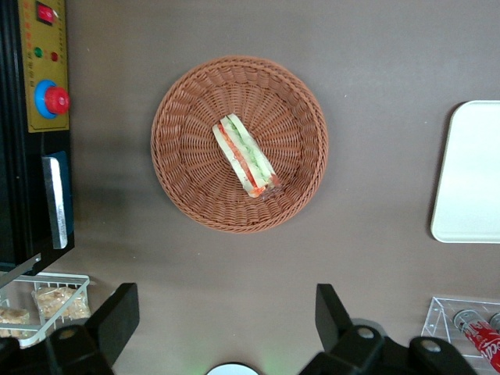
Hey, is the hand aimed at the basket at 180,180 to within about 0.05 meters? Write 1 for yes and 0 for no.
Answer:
0
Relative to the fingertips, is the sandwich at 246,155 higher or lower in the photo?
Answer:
Higher
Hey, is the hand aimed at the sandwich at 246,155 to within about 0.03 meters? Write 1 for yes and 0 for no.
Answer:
0
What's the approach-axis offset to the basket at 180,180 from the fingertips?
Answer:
Roughly 39.0 centimeters
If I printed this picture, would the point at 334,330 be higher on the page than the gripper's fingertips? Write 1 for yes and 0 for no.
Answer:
0
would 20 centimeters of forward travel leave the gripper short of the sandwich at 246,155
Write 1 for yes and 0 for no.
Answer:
1
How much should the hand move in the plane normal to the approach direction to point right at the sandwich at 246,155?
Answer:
0.5 centimeters right and 5.7 centimeters up
